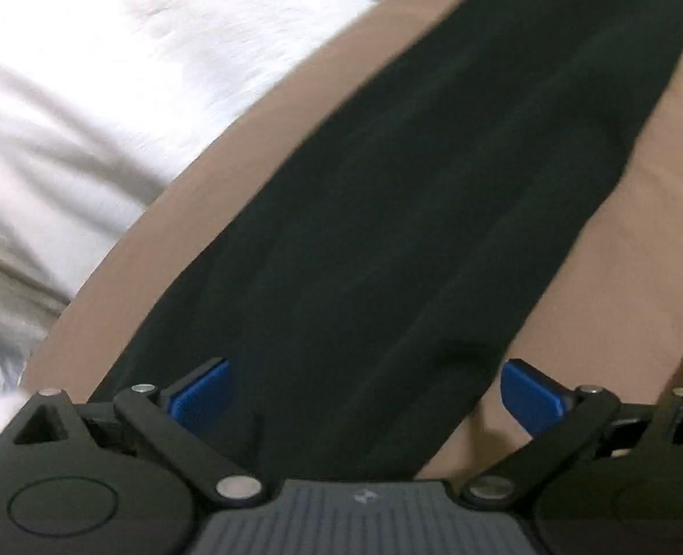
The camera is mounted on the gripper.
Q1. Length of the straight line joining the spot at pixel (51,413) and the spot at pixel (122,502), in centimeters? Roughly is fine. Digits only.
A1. 5

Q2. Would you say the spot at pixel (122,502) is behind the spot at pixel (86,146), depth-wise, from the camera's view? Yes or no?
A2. no

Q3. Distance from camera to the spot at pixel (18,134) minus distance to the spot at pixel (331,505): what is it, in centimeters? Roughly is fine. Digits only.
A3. 53

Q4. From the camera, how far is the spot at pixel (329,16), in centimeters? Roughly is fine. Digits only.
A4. 62

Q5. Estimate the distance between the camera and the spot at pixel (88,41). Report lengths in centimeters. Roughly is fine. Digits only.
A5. 53

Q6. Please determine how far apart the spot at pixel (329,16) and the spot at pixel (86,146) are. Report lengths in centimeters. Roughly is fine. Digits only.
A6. 46

